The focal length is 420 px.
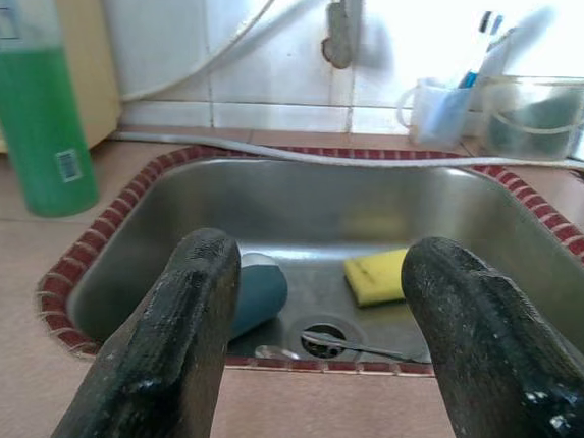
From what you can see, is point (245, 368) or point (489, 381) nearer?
point (489, 381)

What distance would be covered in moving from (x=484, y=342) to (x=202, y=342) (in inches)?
1.82

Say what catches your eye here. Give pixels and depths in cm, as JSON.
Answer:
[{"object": "yellow sponge", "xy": [378, 276], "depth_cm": 50.2}, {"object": "teal cup", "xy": [259, 293], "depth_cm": 42.4}]

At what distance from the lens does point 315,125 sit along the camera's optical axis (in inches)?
22.10

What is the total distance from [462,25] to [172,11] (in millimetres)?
351

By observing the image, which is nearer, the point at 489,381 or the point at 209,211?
the point at 489,381

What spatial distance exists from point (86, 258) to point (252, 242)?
0.825ft

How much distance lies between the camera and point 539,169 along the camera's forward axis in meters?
0.467

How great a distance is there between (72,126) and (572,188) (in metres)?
0.482

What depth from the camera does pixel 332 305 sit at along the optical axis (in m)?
0.494

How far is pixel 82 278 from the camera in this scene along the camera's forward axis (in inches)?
11.52

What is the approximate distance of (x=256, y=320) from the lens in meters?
0.428

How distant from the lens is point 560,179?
44.6 cm

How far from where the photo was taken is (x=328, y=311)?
487 mm

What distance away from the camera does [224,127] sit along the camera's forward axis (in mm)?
564

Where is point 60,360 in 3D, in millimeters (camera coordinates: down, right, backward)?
(75, -123, -217)

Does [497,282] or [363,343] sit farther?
[363,343]

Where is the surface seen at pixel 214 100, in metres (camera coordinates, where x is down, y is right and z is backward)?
(-0.158, -0.103, -0.547)
